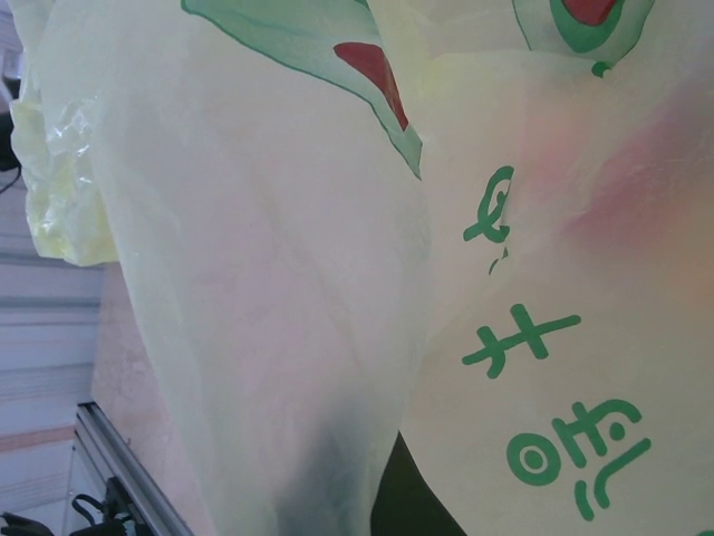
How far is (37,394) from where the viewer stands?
0.706 m

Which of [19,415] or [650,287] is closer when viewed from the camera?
[650,287]

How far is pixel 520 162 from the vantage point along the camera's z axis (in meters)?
0.213

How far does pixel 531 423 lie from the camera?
20.3 cm

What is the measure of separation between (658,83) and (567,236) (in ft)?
0.226

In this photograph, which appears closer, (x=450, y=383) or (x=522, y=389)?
(x=522, y=389)

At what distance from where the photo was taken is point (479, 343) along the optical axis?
0.223 m

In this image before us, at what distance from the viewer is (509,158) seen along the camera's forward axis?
0.217 metres

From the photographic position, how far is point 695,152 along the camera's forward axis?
0.537ft

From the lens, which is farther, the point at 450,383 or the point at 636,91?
the point at 450,383

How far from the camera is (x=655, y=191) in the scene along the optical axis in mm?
173

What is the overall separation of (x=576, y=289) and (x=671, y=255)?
3.8cm

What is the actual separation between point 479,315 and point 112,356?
598mm

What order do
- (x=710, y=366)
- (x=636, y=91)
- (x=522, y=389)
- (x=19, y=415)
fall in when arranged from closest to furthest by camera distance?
(x=710, y=366)
(x=636, y=91)
(x=522, y=389)
(x=19, y=415)

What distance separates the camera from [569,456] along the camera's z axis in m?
0.190

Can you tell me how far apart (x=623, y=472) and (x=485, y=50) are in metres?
0.206

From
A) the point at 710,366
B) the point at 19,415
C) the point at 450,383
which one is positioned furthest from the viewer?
the point at 19,415

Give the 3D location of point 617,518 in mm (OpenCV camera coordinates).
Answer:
(106, 102, 175)

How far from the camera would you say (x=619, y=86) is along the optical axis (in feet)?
0.605

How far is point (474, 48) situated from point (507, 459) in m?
0.210

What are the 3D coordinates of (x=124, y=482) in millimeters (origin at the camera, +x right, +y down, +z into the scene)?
(-290, 274, 550)

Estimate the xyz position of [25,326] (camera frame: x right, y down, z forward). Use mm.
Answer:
(-512, 95, 677)
